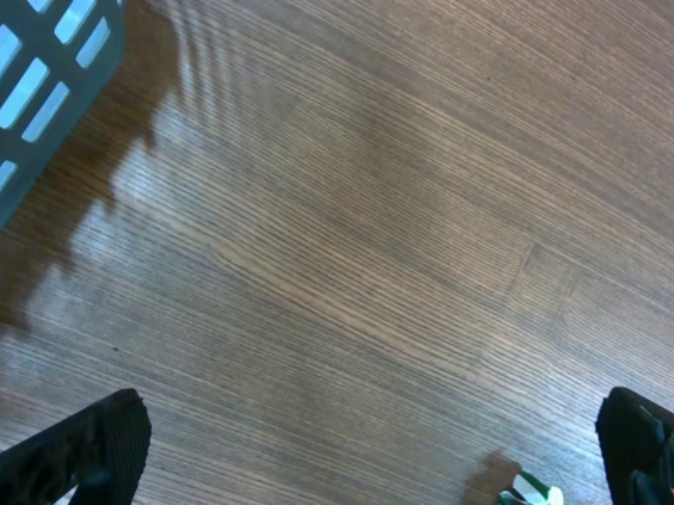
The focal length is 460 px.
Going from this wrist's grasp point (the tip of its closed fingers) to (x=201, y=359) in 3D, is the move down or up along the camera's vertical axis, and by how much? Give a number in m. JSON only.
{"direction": "down", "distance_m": 0.022}

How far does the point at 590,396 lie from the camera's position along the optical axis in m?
0.270

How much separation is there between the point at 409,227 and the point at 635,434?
188 millimetres

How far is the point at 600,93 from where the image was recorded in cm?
28.1

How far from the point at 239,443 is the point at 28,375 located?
0.348 feet

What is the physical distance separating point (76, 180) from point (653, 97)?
35.3 centimetres

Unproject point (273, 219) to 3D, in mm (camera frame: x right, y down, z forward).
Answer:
(-34, -18, 250)

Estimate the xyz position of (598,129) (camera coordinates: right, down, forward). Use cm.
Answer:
(16.9, -8.0, 28.0)

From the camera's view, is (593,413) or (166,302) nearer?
(166,302)

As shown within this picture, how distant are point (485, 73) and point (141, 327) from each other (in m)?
0.242

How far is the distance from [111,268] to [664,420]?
237mm

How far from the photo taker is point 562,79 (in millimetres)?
278

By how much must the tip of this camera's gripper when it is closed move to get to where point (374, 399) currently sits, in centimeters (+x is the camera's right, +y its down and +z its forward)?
(1.3, 4.8, 15.7)

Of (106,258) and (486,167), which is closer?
(106,258)

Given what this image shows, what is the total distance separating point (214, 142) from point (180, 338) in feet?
0.341

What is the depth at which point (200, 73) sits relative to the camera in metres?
0.249

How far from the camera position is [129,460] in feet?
0.305

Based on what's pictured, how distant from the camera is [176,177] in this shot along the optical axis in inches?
9.63

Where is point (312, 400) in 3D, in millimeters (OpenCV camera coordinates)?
(-13, 80, 248)

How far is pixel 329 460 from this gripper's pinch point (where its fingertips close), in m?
0.173

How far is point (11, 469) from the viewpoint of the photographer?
0.067m

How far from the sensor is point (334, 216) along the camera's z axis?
0.254m

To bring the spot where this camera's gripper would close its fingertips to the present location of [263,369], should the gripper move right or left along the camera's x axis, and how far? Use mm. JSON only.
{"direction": "left", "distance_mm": 46}

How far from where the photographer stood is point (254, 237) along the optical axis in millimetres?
248

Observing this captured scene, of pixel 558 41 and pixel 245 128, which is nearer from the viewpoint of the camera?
pixel 245 128
